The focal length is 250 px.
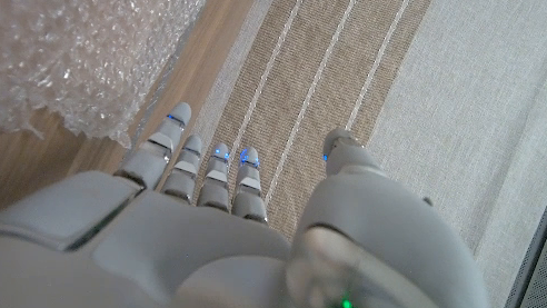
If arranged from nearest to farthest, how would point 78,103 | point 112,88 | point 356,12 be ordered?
point 78,103 → point 112,88 → point 356,12

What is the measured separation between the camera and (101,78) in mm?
149

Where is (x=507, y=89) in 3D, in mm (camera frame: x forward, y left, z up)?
(647, -548, 142)

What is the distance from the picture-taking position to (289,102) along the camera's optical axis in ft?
1.832

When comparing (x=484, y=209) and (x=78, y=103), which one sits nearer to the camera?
(x=78, y=103)

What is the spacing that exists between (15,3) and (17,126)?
0.175 ft

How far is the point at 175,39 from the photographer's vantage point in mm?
241

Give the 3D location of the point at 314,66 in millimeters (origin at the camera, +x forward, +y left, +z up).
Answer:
(567, -89, 184)

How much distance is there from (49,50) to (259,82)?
0.459 metres

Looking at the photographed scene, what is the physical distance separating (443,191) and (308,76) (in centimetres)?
39.7

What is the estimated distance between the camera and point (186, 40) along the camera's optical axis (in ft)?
0.899

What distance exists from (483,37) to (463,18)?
0.064 meters

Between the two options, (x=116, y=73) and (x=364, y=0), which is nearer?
(x=116, y=73)

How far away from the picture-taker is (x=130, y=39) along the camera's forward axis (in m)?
0.168

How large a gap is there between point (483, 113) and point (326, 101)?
0.376 m

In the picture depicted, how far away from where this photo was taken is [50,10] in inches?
3.90

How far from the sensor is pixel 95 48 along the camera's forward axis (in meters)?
0.136

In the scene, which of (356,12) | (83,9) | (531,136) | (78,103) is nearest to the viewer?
(83,9)

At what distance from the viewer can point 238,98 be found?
0.541 metres

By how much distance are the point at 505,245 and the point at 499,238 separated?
0.020m

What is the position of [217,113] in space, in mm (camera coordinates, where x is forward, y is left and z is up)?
(534, 126, 82)

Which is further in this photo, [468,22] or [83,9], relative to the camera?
[468,22]

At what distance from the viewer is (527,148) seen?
0.657m
